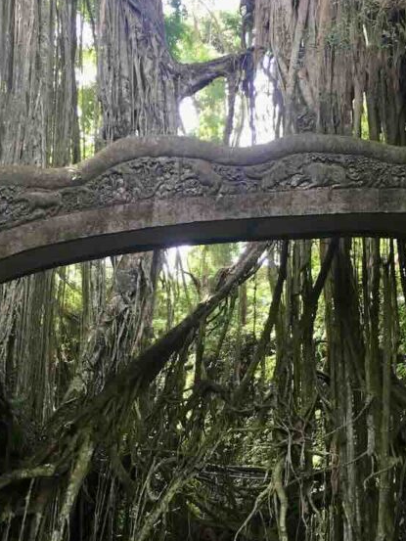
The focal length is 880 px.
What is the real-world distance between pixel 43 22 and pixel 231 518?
11.8 ft

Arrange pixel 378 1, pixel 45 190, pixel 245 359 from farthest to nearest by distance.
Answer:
pixel 245 359, pixel 378 1, pixel 45 190

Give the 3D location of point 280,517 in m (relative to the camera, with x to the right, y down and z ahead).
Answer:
(0.39, 1.26, 4.44)

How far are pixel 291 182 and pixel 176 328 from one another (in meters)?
1.59

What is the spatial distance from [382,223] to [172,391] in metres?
1.77

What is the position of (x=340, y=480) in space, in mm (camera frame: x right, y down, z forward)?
(724, 1105, 4574)

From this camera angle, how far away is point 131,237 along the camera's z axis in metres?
4.02

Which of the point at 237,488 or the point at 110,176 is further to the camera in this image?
the point at 237,488

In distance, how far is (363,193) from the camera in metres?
4.05

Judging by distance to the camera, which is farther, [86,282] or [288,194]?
[86,282]

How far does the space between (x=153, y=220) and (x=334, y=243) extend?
1.54 metres

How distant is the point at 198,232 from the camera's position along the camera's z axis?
409 cm

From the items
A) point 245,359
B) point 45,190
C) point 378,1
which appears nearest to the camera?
point 45,190

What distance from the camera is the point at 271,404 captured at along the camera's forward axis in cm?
494

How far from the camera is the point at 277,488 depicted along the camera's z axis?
4.59 metres

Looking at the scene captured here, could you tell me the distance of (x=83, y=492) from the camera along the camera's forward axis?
5175 mm

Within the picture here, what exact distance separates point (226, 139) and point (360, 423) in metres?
2.49

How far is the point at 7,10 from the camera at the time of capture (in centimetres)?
607

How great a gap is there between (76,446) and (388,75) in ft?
9.14

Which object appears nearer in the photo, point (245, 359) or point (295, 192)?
point (295, 192)

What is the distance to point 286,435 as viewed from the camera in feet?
15.9

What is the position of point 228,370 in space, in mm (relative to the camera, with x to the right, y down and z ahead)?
(163, 640, 5600)

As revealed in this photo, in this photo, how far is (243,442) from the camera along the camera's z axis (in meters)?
5.58
